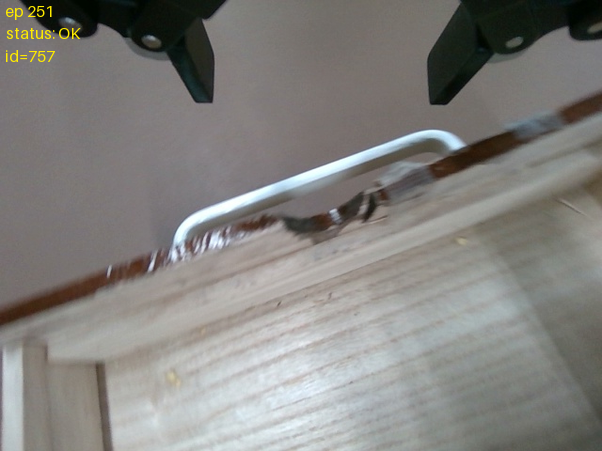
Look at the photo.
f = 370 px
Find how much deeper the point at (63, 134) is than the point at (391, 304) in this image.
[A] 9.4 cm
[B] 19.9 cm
[B] 19.9 cm
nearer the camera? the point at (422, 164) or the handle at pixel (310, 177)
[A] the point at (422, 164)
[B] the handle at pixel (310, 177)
[A] the point at (422, 164)
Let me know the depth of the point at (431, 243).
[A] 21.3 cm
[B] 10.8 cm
[A] 21.3 cm
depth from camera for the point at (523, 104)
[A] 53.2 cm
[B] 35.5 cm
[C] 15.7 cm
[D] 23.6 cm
[B] 35.5 cm
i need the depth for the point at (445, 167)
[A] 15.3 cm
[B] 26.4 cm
[A] 15.3 cm
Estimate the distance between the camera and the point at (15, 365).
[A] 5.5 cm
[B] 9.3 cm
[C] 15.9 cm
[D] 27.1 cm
[C] 15.9 cm
